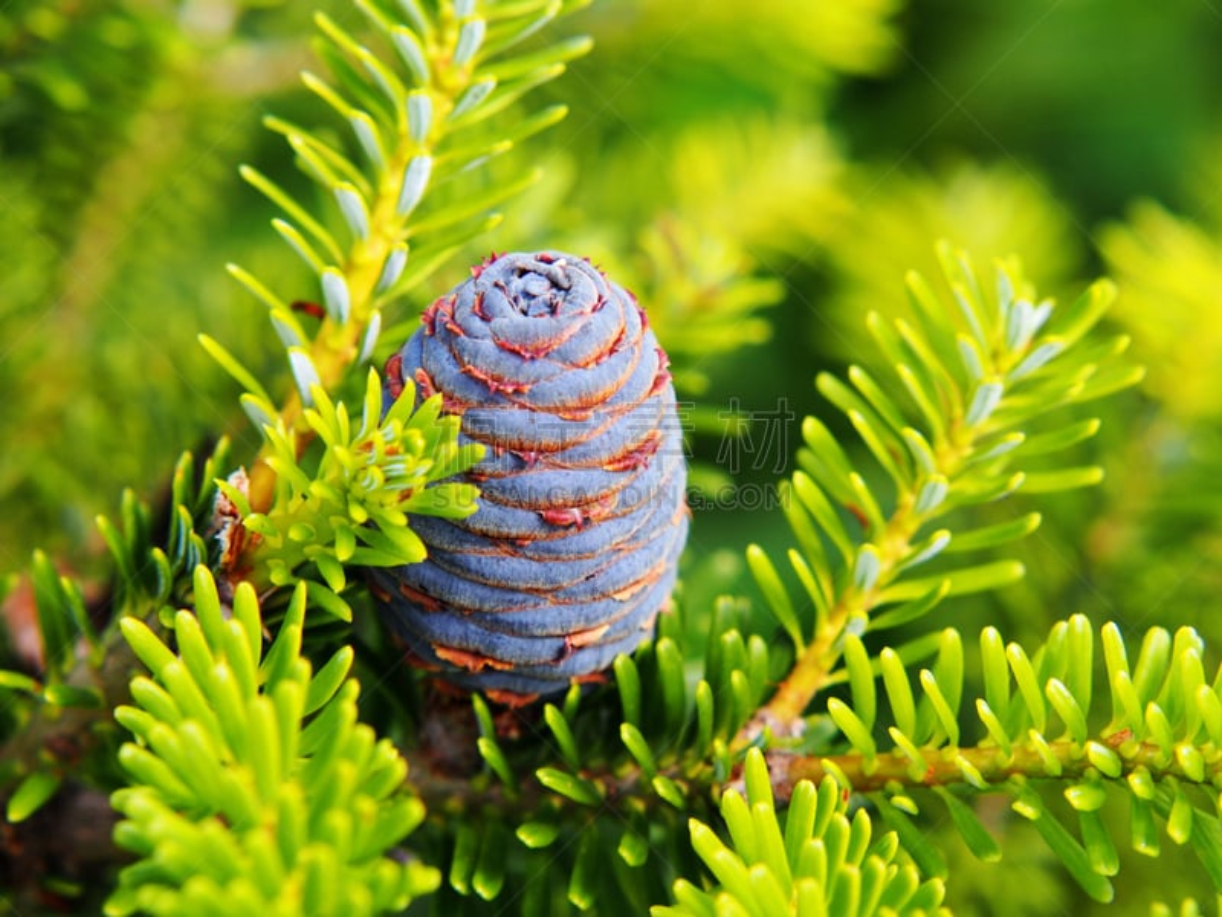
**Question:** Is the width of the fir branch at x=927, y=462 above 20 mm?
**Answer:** yep

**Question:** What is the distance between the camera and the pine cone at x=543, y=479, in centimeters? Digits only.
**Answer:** 18.3

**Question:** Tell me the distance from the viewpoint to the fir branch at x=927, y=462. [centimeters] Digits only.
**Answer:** 20.6

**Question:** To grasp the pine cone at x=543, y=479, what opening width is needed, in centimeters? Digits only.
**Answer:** 3.5

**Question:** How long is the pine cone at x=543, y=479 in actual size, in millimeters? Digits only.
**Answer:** 50

